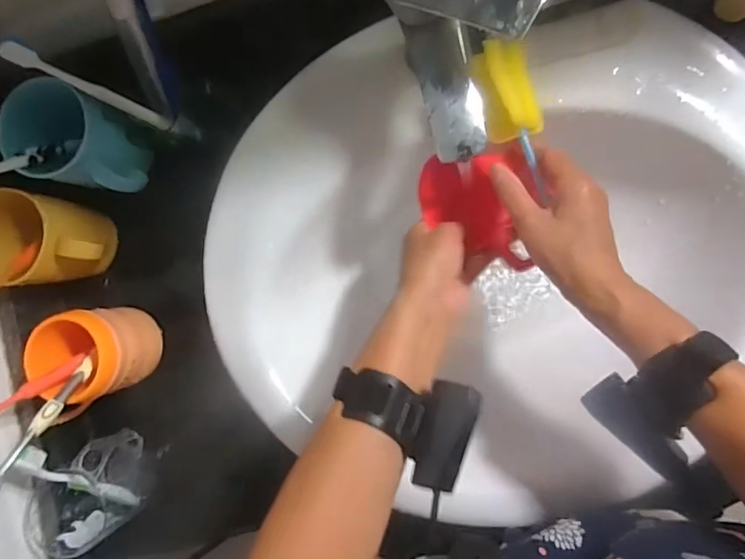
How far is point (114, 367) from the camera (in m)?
0.444
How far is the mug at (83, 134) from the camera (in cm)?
47.3
